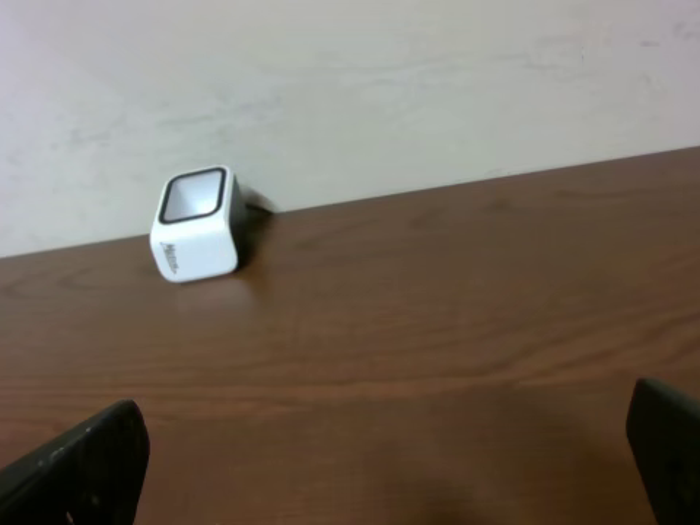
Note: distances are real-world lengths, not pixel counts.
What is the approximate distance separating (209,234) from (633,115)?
495 mm

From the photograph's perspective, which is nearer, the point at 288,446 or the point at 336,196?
the point at 288,446

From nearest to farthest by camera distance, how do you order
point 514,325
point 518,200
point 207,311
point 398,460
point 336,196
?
point 398,460
point 514,325
point 207,311
point 518,200
point 336,196

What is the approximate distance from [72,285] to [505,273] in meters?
0.50

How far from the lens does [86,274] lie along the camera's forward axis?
23.51 inches

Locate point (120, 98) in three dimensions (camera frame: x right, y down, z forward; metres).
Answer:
(-0.268, -0.193, 0.566)

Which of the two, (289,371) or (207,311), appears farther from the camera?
(207,311)

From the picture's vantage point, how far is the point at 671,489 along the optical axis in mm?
79

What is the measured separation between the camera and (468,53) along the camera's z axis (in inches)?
20.12

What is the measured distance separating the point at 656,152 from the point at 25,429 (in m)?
0.70

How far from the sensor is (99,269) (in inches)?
23.67

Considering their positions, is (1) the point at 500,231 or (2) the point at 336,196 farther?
(2) the point at 336,196

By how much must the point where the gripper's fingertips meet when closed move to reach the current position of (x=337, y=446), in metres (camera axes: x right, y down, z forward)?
(-0.012, 0.081, 0.202)

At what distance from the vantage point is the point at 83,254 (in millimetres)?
653

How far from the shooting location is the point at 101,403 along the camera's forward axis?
1.258 feet

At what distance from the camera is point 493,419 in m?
0.29

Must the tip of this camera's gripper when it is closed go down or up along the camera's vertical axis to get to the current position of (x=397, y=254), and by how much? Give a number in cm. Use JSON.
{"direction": "up", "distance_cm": 4.3}

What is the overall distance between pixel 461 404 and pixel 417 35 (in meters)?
0.39

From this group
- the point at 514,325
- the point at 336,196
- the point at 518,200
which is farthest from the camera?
the point at 336,196

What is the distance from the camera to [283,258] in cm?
52.9

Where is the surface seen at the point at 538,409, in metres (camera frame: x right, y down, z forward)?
(0.117, 0.091, 0.287)

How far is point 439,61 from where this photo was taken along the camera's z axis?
0.52 metres

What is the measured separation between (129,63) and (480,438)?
0.54m

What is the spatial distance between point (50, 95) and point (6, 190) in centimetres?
15.8

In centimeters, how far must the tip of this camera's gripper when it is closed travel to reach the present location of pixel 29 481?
5.6

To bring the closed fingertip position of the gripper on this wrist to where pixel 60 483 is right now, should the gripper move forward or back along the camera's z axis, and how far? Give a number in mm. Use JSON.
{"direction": "back", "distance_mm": 24}

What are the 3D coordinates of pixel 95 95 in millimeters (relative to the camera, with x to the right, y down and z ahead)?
(-297, -196, 567)
